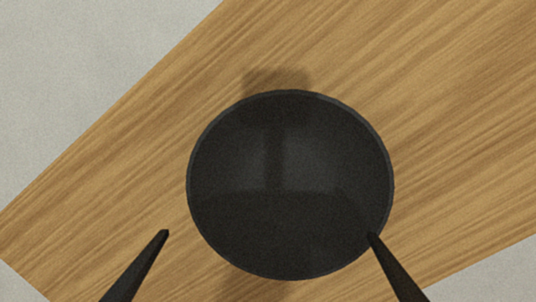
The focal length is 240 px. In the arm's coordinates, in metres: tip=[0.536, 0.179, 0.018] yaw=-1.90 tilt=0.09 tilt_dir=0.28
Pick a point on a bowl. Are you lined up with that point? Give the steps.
Bowl: pixel (290, 184)
Going straight down, the gripper lands at: (274, 174)
Gap right in the image ≈ 0.014 m
Gap up in the image ≈ -0.009 m
Image right, in the arm's axes = (cos(yaw), sin(yaw)) = (cos(-1.90), sin(-1.90)) = (-0.323, -0.946)
Image up, in the arm's axes = (-sin(yaw), cos(yaw)) = (0.946, -0.323)
Move = gap right × image right + gap up × image up = 0.014 × (-0.323, -0.946) + (-0.009) × (0.946, -0.323) = (-0.013, -0.010) m
New position = tip + move = (0.536, 0.179) + (-0.013, -0.010) = (0.523, 0.169) m
Distance to move = √((-0.013)² + (-0.010)²) = 0.016 m
Lined up (within 0.02 m)? 0.016 < 0.02, so yes
